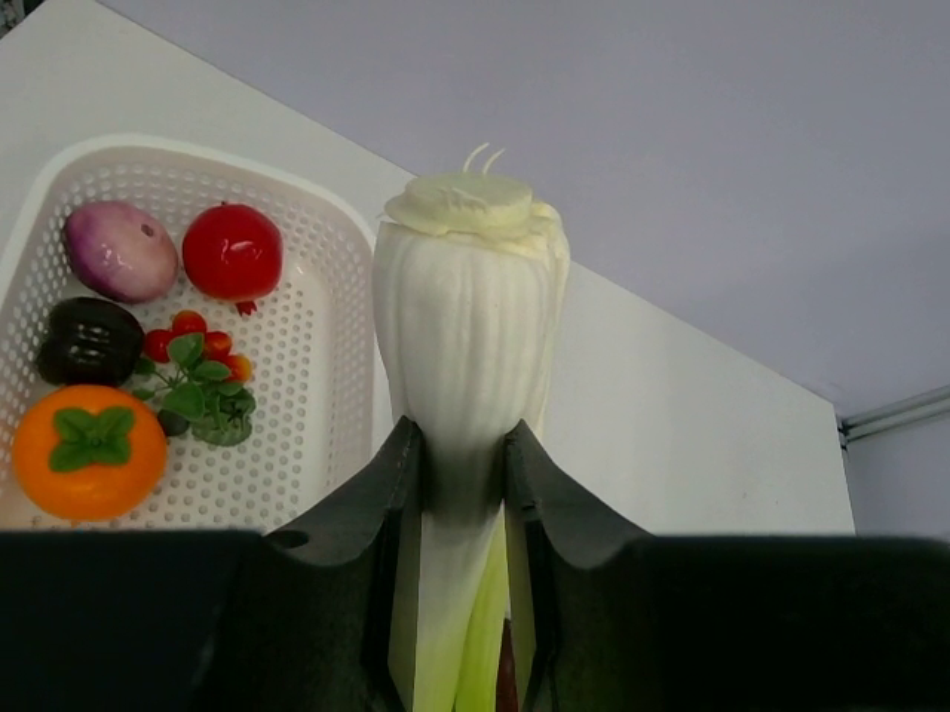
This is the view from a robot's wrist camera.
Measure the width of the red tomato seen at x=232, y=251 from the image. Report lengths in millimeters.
72 millimeters
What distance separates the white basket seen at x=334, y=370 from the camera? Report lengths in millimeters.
It's roughly 493 millimeters from the lens.
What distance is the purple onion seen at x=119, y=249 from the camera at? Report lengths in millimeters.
I'd say 398 millimeters.
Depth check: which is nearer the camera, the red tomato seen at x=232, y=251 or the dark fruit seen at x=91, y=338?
Looks like the dark fruit.
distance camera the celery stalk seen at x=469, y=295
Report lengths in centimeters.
About 11.7 centimeters.
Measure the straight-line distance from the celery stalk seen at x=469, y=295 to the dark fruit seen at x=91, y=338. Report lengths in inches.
14.2 inches or so.
